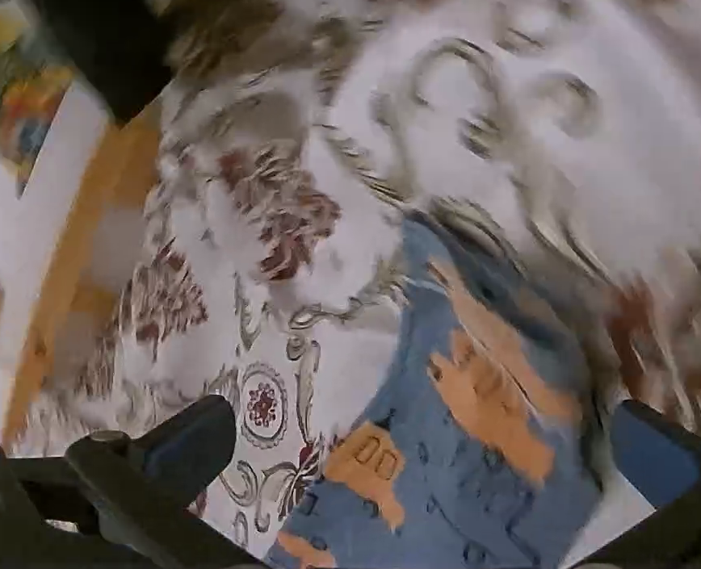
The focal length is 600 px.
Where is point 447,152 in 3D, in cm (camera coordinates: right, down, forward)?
(4.0, -5.5, 24.6)

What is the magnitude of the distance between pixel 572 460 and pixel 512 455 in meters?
0.034

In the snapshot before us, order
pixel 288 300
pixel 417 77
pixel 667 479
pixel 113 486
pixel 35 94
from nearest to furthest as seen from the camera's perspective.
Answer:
pixel 113 486
pixel 667 479
pixel 417 77
pixel 288 300
pixel 35 94

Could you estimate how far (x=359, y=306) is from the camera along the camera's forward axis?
0.396m

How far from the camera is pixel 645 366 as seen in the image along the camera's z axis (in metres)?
0.164

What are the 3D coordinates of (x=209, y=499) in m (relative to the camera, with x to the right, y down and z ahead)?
(-0.136, 0.201, 0.532)

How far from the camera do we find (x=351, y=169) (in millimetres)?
359

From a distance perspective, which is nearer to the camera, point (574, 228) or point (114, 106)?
point (574, 228)

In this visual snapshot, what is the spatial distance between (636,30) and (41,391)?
0.981m

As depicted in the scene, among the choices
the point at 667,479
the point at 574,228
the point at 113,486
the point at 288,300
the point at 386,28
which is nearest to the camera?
the point at 113,486

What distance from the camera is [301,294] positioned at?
1.532ft

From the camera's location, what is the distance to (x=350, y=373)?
1.211 ft

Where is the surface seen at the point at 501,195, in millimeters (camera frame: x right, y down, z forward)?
(56, -33, 217)

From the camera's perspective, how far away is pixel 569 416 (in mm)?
196

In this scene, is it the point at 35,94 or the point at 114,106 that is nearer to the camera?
the point at 114,106

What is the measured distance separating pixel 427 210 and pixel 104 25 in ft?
1.511

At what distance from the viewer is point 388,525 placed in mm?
308

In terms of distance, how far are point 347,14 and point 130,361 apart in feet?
1.583

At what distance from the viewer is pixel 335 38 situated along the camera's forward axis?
0.516 m

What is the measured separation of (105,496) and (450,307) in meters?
0.219

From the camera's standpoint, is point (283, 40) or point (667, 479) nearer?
point (667, 479)

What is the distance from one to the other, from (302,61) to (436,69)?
1.141 feet

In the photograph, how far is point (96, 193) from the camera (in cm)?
86.9
